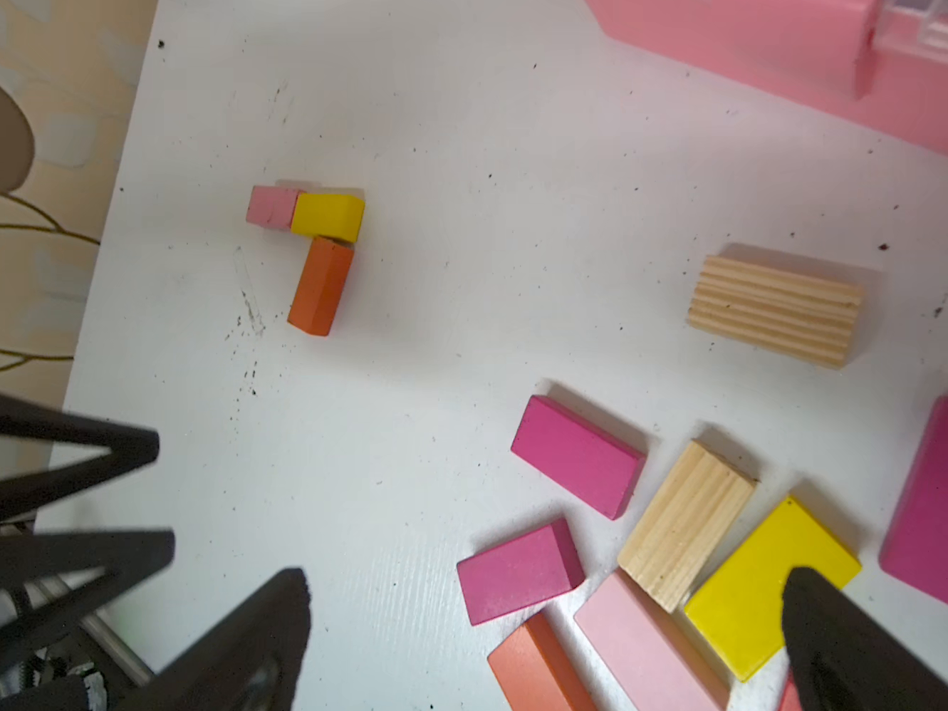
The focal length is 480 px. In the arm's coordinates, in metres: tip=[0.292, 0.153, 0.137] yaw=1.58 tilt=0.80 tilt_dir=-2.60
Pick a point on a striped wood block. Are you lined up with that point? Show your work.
Striped wood block: at (686, 525)
Going straight down, the gripper lands at: (672, 518)
Gap right in the picture ≈ 0.006 m
Gap up in the picture ≈ -0.002 m
Picture right, in the arm's axes = (cos(yaw), sin(yaw)) = (cos(1.58), sin(1.58)) = (-0.009, 1.000)
Picture up, in the arm's axes = (-sin(yaw), cos(yaw)) = (-1.000, -0.009)
Move = gap right × picture right + gap up × picture up = 0.006 × (-0.009, 1.000) + (-0.002) × (-1.000, -0.009) = (0.002, 0.006) m
Goal = tip + move = (0.292, 0.153) + (0.002, 0.006) = (0.294, 0.159) m
Length of the move = √(0.002² + 0.006²) = 0.006 m
Lined up (within 0.02 m)? 0.006 < 0.02, so yes
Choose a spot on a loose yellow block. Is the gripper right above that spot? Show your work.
Loose yellow block: at (749, 588)
Going straight down, the gripper lands at: (672, 518)
Gap right in the picture ≈ 0.028 m
Gap up in the picture ≈ -0.021 m
Picture right, in the arm's axes = (cos(yaw), sin(yaw)) = (cos(1.58), sin(1.58)) = (-0.009, 1.000)
Picture up, in the arm's axes = (-sin(yaw), cos(yaw)) = (-1.000, -0.009)
Move = gap right × picture right + gap up × picture up = 0.028 × (-0.009, 1.000) + (-0.021) × (-1.000, -0.009) = (0.021, 0.028) m
Goal = tip + move = (0.292, 0.153) + (0.021, 0.028) = (0.313, 0.181) m
Length of the move = √(0.021² + 0.028²) = 0.035 m
Lined up (within 0.02 m)? 0.035 ≥ 0.02, so no
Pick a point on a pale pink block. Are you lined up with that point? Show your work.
Pale pink block: at (649, 657)
Going straight down, the gripper lands at: (672, 518)
Gap right in the picture ≈ -0.011 m
Gap up in the picture ≈ -0.051 m
Picture right, in the arm's axes = (cos(yaw), sin(yaw)) = (cos(1.58), sin(1.58)) = (-0.009, 1.000)
Picture up, in the arm's axes = (-sin(yaw), cos(yaw)) = (-1.000, -0.009)
Move = gap right × picture right + gap up × picture up = -0.011 × (-0.009, 1.000) + (-0.051) × (-1.000, -0.009) = (0.051, -0.011) m
Goal = tip + move = (0.292, 0.153) + (0.051, -0.011) = (0.343, 0.142) m
Length of the move = √(0.051² + (-0.011)²) = 0.052 m
Lined up (within 0.02 m)? 0.052 ≥ 0.02, so no
